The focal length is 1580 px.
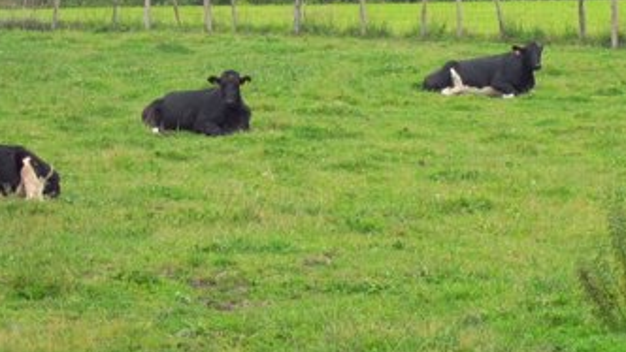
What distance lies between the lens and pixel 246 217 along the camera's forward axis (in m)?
16.8

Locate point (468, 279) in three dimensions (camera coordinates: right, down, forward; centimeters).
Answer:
(135, 90, 1374)

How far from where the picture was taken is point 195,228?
16.1 m

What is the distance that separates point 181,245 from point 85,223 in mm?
1579

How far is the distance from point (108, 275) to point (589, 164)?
29.0 ft

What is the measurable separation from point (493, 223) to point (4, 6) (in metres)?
41.2

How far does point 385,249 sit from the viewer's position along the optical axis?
1519cm

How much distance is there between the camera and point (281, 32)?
1610 inches

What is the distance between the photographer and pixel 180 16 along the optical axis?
48.5 metres

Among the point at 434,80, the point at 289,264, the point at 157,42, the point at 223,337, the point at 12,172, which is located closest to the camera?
the point at 223,337

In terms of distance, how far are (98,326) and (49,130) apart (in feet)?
38.8

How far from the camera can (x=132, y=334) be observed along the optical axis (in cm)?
1184

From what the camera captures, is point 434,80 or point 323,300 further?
point 434,80

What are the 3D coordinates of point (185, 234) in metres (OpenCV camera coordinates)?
(-1.25, 0.58, 15.73)

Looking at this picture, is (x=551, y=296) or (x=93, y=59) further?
(x=93, y=59)

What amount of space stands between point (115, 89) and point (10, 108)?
3.04 meters

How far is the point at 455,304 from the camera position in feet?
42.1

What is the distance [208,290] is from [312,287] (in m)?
0.88

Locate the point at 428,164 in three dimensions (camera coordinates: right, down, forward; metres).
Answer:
(1.51, -0.15, 20.55)

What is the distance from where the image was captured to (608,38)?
119 feet

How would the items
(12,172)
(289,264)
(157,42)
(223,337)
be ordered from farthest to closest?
(157,42)
(12,172)
(289,264)
(223,337)

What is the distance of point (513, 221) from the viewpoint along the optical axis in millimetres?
16725

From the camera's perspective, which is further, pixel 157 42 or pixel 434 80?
pixel 157 42
